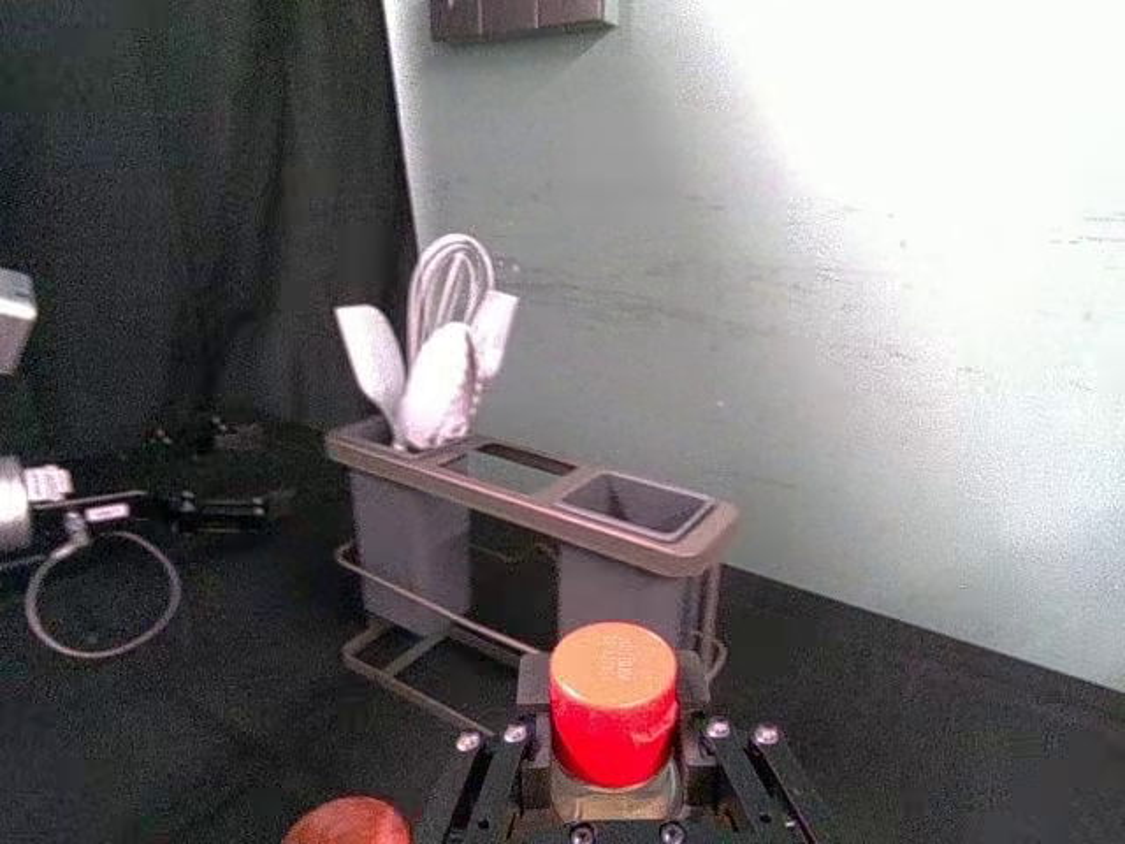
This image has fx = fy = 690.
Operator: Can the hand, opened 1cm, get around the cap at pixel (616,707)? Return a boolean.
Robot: False
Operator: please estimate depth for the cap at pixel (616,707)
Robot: I'd say 12.9cm.
